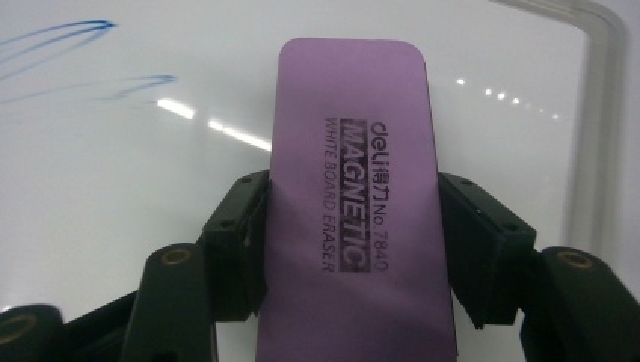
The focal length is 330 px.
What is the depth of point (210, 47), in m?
0.146
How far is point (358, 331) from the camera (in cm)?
7.6
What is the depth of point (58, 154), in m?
0.126
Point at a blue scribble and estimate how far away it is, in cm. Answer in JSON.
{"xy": [97, 26], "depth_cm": 14.7}
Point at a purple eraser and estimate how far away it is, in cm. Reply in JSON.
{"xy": [356, 305], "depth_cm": 7.7}
